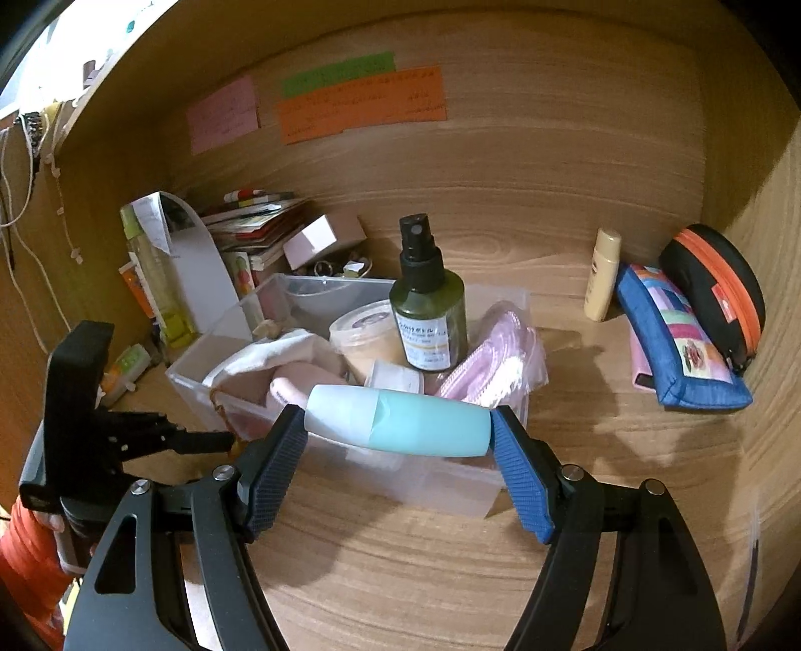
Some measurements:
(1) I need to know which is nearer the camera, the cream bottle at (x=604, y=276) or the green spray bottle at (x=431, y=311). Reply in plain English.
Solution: I'd say the green spray bottle.
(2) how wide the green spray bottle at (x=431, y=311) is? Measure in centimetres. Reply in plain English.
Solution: Best guess: 4.0 cm.
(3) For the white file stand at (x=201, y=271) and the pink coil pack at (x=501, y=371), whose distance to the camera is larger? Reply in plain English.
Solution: The white file stand, by depth.
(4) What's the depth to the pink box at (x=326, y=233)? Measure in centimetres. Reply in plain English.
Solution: The pink box at (x=326, y=233) sits about 31.0 cm away.
